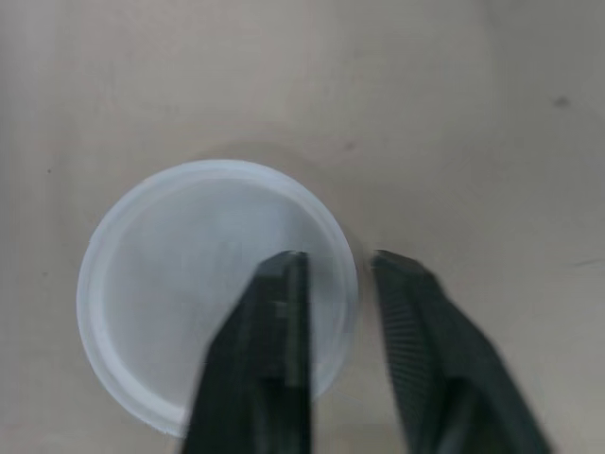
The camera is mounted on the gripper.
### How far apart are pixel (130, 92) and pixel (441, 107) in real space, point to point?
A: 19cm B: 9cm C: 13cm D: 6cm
B

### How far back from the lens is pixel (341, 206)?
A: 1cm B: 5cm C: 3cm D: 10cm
D

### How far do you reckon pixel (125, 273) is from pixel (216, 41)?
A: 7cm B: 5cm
A

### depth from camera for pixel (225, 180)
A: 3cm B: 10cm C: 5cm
B

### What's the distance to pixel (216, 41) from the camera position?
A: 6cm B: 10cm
B

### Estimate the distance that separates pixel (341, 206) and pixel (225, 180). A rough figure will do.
3cm

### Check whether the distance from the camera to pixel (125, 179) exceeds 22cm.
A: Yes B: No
B

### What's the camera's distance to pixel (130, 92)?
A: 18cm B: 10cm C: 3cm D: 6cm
B

